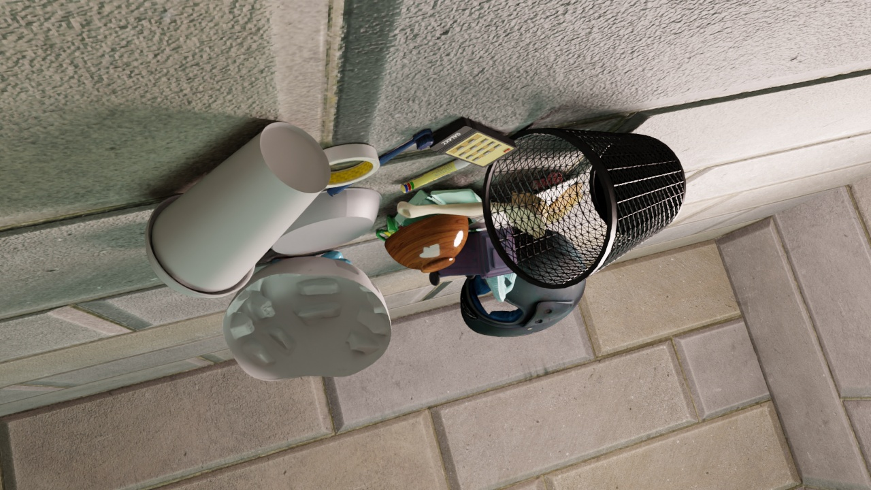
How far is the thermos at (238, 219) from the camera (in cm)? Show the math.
Edge pixels: (158, 276), (324, 152)
Actual size parallel to the image plane ≈ 22.5 cm
Apparent size = √((324 - 158)² + (276 - 152)²) = 207 px
Focal length ≈ 620 px
Depth = focal length × actual size / apparent size = 620 × 22.5 / 207 = 67.4 cm
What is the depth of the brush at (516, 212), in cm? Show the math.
Edge pixels: (398, 203), (546, 226)
Actual size parallel to the image plane ≈ 23.0 cm
Apparent size = √((546 - 398)² + (226 - 203)²) = 150 px
Depth = focal length × actual size / apparent size = 620 × 23.0 / 150 = 95.1 cm
